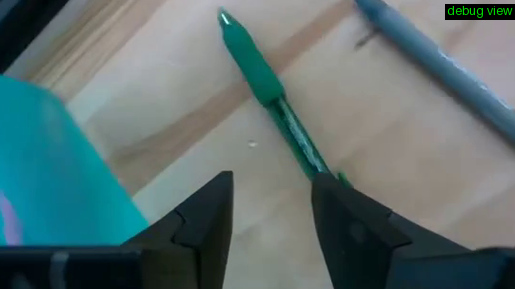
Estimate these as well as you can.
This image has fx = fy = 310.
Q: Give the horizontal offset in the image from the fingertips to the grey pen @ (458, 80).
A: 68 mm to the right
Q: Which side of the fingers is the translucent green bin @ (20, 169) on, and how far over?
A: 90 mm to the left
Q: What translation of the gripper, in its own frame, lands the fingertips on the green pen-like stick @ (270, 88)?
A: 1 mm to the left, 29 mm up, 31 mm forward
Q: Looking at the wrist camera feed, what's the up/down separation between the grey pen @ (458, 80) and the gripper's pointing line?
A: 35 mm up
